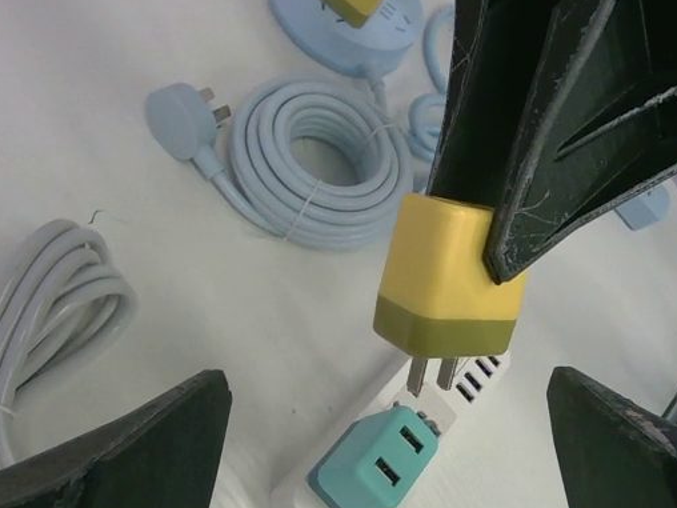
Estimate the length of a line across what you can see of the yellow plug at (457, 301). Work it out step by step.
Actual size ≈ 4.3 cm
Edges: (380, 285), (518, 315)
Size in pixels = √((518 - 380)² + (315 - 285)²) = 141 px
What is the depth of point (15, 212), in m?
0.261
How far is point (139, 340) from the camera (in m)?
0.270
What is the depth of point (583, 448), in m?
0.122
